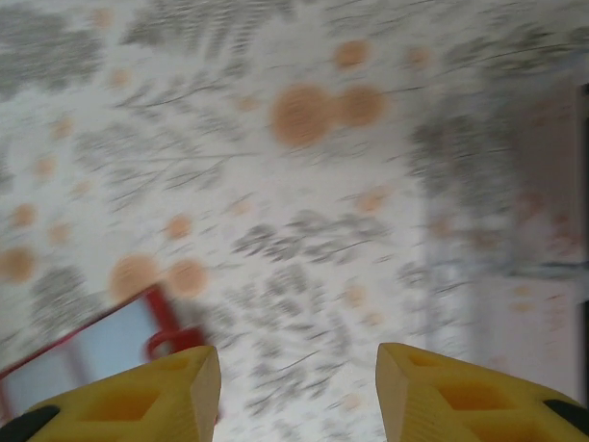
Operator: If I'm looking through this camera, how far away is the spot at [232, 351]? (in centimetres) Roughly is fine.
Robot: Around 26cm
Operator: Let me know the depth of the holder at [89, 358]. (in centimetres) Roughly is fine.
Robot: Around 28cm
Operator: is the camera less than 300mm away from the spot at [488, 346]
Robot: Yep
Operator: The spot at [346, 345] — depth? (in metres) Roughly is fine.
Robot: Around 0.25m
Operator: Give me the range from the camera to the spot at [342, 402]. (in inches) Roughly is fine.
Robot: Around 10in
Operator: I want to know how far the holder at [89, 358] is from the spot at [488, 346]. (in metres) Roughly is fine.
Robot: Around 0.28m
